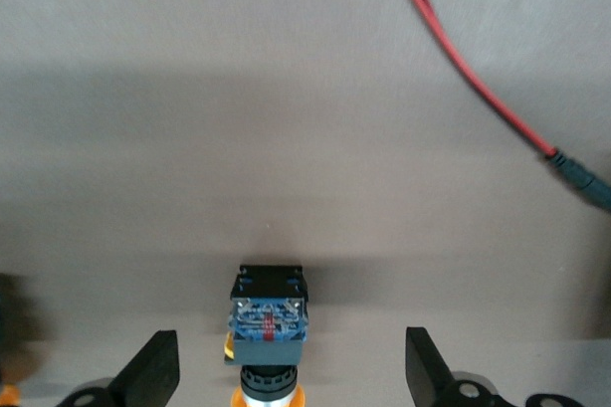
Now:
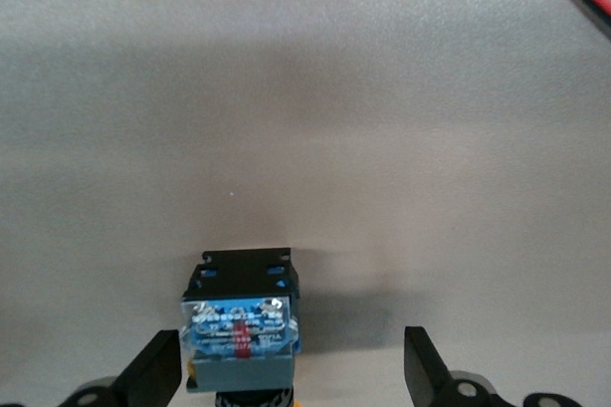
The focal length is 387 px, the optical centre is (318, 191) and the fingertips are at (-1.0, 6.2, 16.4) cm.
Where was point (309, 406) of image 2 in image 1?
[306, 389]
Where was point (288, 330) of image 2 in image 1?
[301, 321]
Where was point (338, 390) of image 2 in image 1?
[328, 377]
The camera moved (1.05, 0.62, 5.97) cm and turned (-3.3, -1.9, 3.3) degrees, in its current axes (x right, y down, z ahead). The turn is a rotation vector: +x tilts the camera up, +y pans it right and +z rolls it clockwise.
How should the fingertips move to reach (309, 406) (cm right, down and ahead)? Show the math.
In image 1: (306, 389)
Lens distortion: small
Without the rotation = (306, 389) rotated by (3.3, 1.9, -3.3) degrees = (329, 362)
Disparity in y = 362 - 406 = -44 px
Pixels from centre = 362 - 191 = 171 px
Depth = (focal length × move down - pixels from centre × move ahead) / disparity = (387 × 0.62 - 171 × 5.97) / (-44) = (239.94 - 1020.87) / (-44) = -780.93 / (-44) = 17.7 cm
Right of the camera = (x - centre x) × depth / focal length = (309 - 318) × 17.7 / 387 = -0.4 cm
Down from the camera = (y - centre y) × depth / focal length = (406 - 191) × 17.7 / 387 = 9.8 cm
From the fingertips = (right, down, depth) - fingertips = (-0.4, 9.8, 17.7) - (-1.0, 6.2, 16.4) = (0.6, 3.6, 1.3) cm
If I closed now, would that point be between the fingertips? no
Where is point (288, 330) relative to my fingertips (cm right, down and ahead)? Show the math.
In image 1: (301, 321)
Lens distortion: small
Without the rotation = (301, 321) rotated by (3.3, 1.9, -3.3) degrees = (321, 297)
Disparity in x = 321 - 288 = 33 px
Pixels from centre = 321 - 318 = 3 px
Depth = (focal length × move right - pixels from centre × move ahead) / disparity = (387 × 1.05 - 3 × 5.97) / 33 = (406.35 - 17.91) / 33 = 388.44 / 33 = 11.8 cm
Right of the camera = (x - centre x) × depth / focal length = (288 - 318) × 11.8 / 387 = -0.9 cm
Down from the camera = (y - centre y) × depth / focal length = (330 - 191) × 11.8 / 387 = 4.2 cm
From the fingertips = (right, down, depth) - fingertips = (-0.9, 4.2, 11.8) - (-1.0, 6.2, 16.4) = (0.1, -2.0, -4.6) cm
If I closed now, would that point be between the fingertips? no
